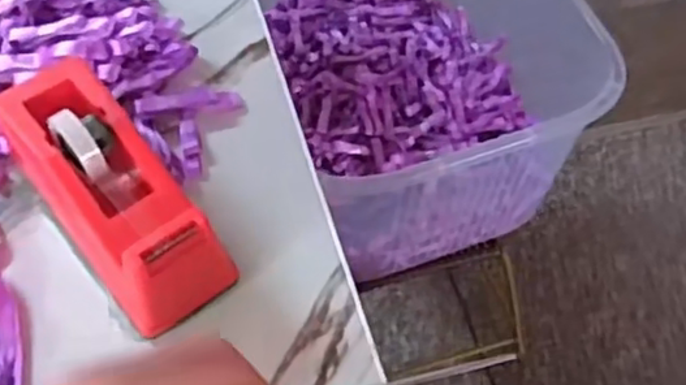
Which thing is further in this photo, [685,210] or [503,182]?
[685,210]

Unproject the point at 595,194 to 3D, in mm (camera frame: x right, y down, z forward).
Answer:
(464, 4, 1430)

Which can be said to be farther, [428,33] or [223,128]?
[428,33]

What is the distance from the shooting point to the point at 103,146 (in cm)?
41.2

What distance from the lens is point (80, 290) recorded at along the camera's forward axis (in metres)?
0.441

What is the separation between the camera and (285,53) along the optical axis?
0.942 m

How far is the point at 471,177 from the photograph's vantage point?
2.570 ft

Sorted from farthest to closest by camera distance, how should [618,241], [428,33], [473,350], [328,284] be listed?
[618,241], [473,350], [428,33], [328,284]

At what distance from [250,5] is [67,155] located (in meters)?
0.224

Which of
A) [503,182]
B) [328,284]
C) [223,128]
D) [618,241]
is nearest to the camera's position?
[328,284]

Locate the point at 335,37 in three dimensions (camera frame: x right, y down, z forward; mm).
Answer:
(-9, -189, 943)

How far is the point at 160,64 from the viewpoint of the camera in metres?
0.521

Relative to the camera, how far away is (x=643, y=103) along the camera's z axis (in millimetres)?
1802

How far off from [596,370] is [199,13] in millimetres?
938

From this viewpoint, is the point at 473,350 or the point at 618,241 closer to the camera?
the point at 473,350

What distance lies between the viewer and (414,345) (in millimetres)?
1227

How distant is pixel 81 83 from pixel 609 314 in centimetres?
107.5

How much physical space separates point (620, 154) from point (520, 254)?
0.303m

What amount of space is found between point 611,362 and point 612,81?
0.661 meters

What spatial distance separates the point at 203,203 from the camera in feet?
1.576

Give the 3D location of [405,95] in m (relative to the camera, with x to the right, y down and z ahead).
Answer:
(0.072, -0.112, 0.898)

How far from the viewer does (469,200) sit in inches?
31.85

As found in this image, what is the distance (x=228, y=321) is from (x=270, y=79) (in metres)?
0.182
